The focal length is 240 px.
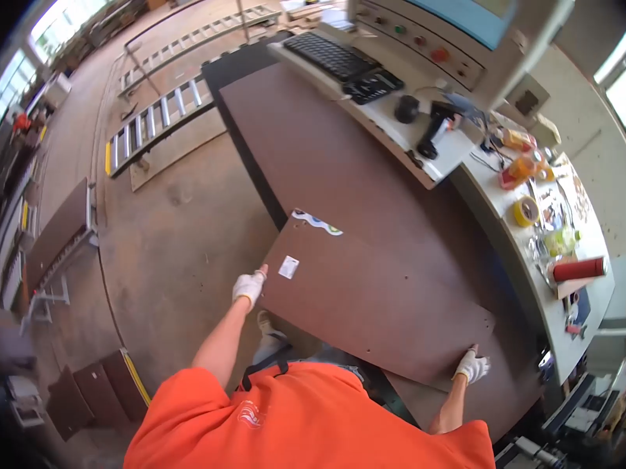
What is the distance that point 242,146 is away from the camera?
0.842 metres

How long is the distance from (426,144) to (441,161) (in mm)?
50

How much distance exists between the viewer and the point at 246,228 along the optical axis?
5.352 feet

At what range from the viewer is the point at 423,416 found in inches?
22.09

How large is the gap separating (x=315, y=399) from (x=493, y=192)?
733 millimetres

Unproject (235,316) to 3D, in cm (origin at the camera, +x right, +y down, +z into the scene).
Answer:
(-18.8, 19.7, 53.9)

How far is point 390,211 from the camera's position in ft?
2.307

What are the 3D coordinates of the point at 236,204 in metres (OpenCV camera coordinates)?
(-0.543, -0.209, 1.652)

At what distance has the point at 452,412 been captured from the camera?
1.322ft

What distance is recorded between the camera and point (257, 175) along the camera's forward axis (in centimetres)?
80.9

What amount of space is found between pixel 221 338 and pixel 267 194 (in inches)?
18.87

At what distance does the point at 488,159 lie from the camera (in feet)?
2.007

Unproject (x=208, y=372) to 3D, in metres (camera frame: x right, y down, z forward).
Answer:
(-0.174, 0.224, 0.319)

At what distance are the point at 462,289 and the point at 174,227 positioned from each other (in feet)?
6.030

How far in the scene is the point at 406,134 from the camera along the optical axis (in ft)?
1.514

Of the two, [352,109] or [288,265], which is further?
[288,265]

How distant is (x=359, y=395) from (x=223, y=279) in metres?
1.376

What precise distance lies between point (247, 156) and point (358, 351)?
75.4 cm

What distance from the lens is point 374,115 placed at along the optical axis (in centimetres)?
47.5
